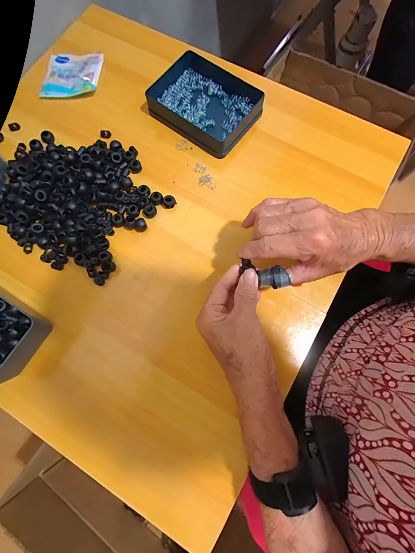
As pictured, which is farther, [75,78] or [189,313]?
[75,78]

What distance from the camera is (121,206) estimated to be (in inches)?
13.78

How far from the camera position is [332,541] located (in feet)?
0.738

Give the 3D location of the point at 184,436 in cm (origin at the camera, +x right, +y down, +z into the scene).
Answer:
(-2.6, 18.2, 28.1)

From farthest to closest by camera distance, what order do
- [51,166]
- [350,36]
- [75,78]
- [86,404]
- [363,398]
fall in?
[350,36]
[75,78]
[51,166]
[86,404]
[363,398]

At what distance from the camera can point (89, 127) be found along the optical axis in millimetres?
390

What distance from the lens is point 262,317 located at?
1.051 feet

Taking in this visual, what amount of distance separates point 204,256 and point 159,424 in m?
0.210

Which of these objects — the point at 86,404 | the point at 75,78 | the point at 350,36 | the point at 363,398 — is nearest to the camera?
the point at 363,398

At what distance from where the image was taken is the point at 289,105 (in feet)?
1.277

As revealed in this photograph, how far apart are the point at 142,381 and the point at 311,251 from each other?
0.240m

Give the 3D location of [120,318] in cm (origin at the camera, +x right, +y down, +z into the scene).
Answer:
(-11.2, 5.4, 32.0)

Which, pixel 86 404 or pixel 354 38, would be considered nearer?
pixel 86 404

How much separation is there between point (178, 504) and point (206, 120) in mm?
491

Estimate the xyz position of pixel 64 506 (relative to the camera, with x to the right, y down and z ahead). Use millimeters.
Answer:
(-324, 522, 565)

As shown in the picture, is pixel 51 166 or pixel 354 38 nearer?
pixel 51 166

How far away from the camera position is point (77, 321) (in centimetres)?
32.2

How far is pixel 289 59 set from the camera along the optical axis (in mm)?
732

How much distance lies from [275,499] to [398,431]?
0.117m

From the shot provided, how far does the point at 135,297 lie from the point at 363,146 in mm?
400

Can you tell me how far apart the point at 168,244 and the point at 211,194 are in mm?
95

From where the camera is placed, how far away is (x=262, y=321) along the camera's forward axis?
1.048ft

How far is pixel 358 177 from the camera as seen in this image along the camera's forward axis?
1.182 ft
